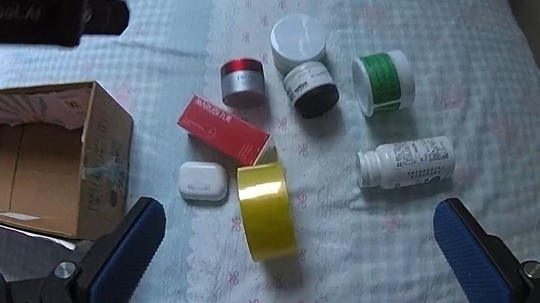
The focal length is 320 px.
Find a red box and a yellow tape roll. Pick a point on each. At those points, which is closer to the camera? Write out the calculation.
Red box: at (224, 132), depth ~ 32.7 cm
Yellow tape roll: at (261, 186), depth ~ 26.0 cm
Comparison: 26.0 < 32.7
Closer to the camera: yellow tape roll
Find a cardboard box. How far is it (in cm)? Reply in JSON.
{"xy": [34, 158], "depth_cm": 33.9}
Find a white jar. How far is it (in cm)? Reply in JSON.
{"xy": [425, 160], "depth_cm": 30.2}
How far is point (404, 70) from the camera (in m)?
0.321
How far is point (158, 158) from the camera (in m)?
0.352
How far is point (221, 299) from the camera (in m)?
0.288
